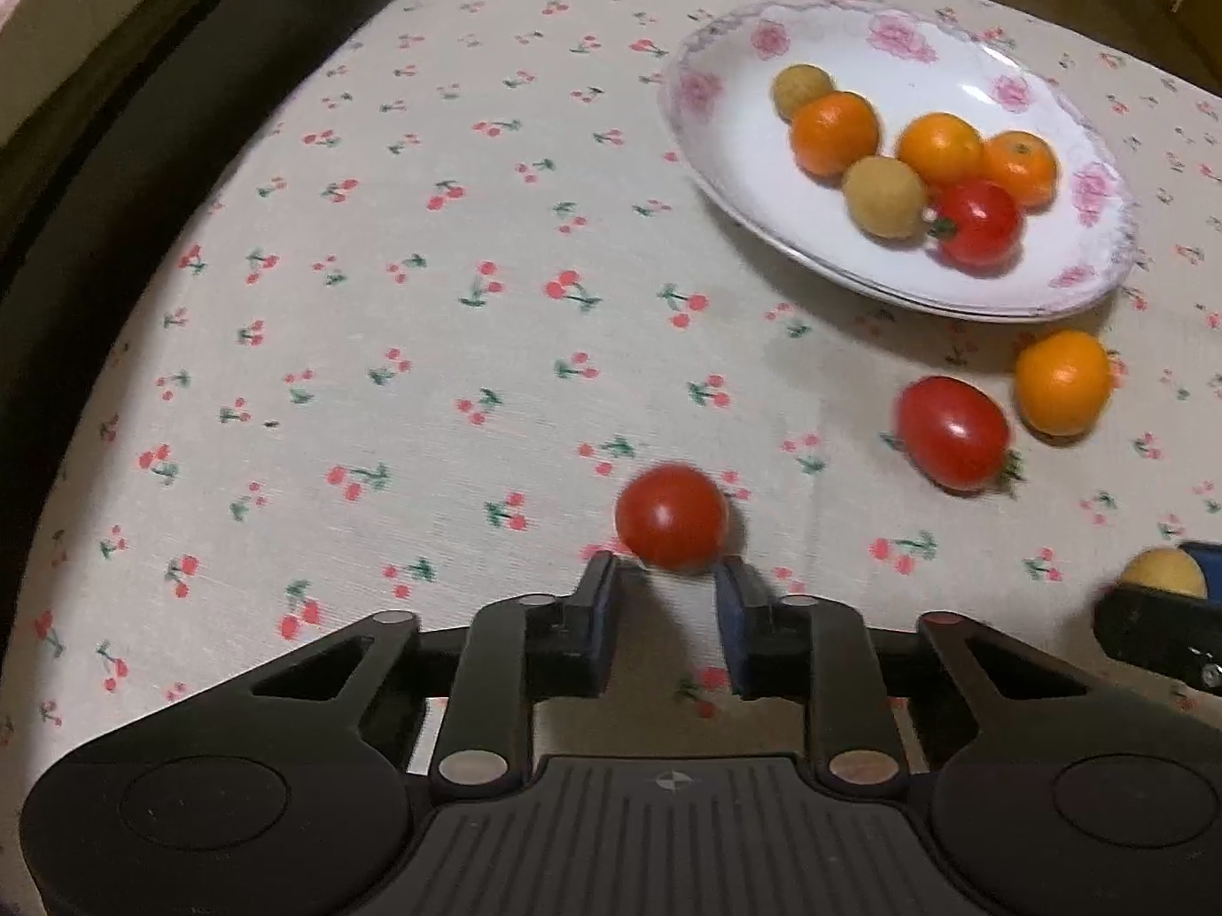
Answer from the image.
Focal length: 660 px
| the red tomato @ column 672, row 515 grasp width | 1.1 inches |
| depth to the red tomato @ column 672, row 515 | 6.1 inches |
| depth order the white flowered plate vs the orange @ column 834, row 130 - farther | the white flowered plate |
